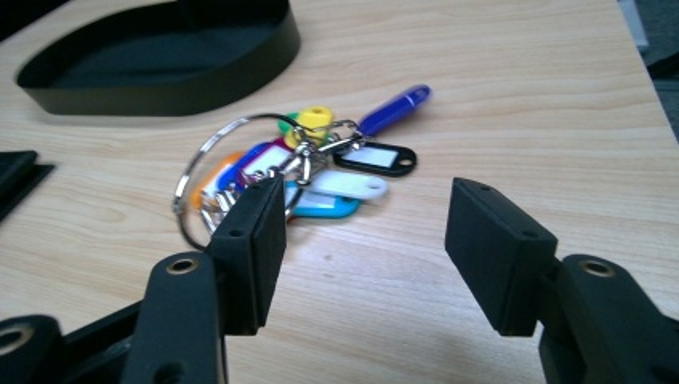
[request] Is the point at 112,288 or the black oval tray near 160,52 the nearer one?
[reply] The point at 112,288
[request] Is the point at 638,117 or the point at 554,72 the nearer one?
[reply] The point at 638,117
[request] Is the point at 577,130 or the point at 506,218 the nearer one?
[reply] The point at 506,218
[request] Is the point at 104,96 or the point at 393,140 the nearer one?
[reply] The point at 393,140
